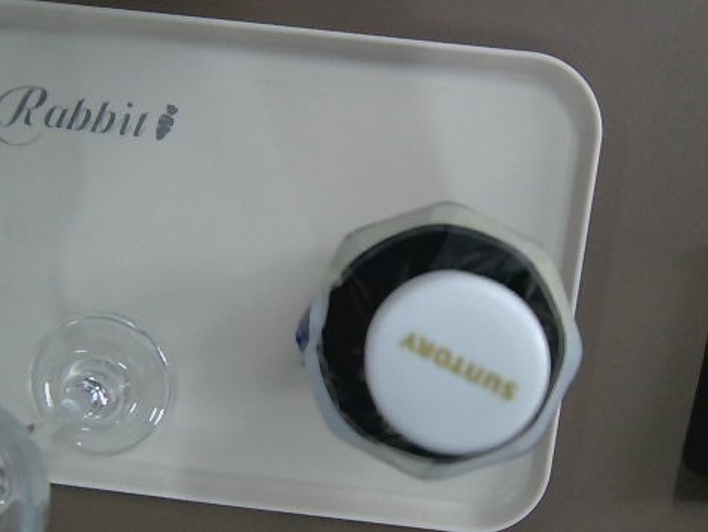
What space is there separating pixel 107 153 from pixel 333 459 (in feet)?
0.592

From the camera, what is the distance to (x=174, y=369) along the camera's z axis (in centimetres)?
33.4

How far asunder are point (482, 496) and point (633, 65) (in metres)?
0.212

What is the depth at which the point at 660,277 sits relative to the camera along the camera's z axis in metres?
0.320

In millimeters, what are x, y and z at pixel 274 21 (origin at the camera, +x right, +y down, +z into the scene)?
(-36, -110, 317)

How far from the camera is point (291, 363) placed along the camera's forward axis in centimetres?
33.2

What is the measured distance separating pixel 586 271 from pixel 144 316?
21.0 centimetres

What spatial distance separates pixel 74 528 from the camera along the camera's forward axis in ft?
1.138

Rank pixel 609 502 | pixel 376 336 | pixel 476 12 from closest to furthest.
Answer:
1. pixel 376 336
2. pixel 476 12
3. pixel 609 502

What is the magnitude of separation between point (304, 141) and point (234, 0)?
0.070 m

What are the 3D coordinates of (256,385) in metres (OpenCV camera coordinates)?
(-0.047, 0.058, 0.334)

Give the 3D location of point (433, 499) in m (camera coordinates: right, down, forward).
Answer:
(0.039, 0.114, 0.333)

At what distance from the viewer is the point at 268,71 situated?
31.8 centimetres

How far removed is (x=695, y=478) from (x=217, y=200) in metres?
0.265

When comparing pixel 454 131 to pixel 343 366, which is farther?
pixel 454 131

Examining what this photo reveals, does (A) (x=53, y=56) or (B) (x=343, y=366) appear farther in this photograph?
(A) (x=53, y=56)

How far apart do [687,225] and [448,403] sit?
0.218 meters

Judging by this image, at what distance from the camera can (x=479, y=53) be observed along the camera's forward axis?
31.1cm

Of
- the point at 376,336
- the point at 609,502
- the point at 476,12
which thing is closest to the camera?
the point at 376,336

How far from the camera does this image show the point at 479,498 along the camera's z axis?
33.3 centimetres

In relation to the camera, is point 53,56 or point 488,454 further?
point 53,56

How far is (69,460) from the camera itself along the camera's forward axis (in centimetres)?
33.9

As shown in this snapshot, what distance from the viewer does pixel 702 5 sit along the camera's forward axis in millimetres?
308
